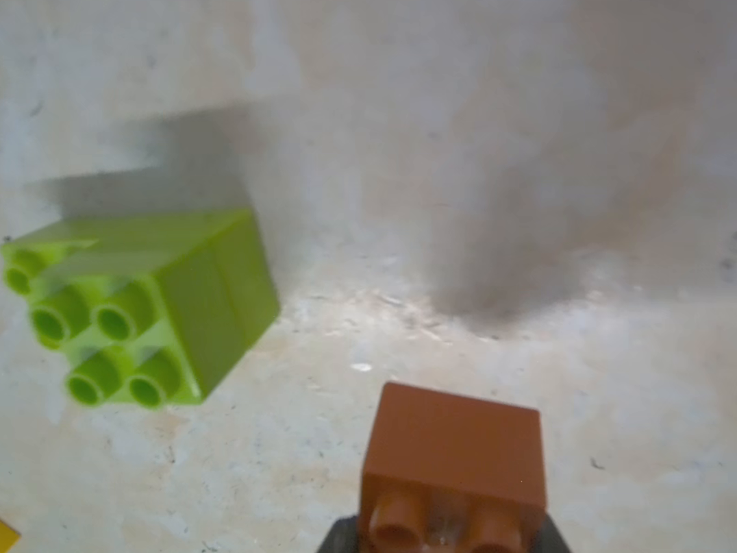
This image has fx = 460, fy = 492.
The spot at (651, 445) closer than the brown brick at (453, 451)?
No
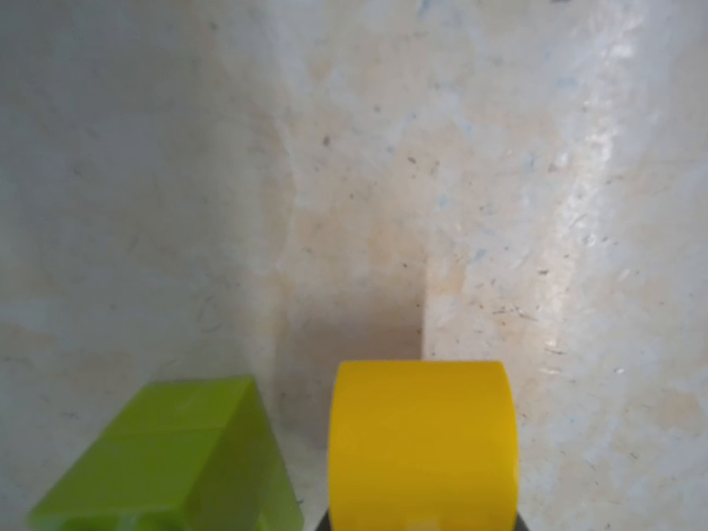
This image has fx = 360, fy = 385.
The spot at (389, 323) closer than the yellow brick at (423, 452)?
No
